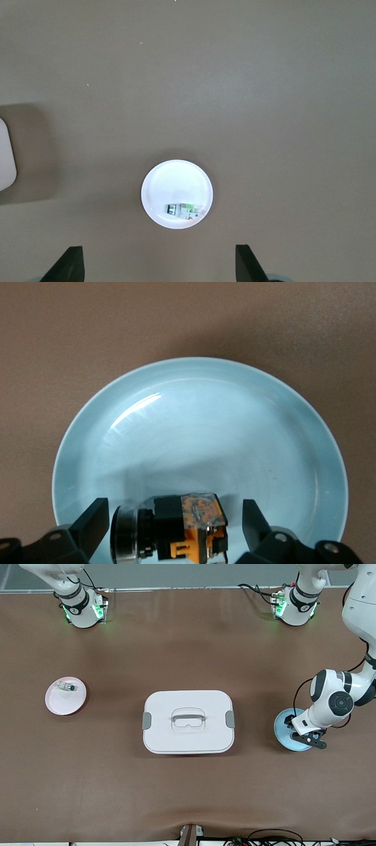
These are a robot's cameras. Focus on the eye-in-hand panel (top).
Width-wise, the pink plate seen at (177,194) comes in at 18.6 centimeters.
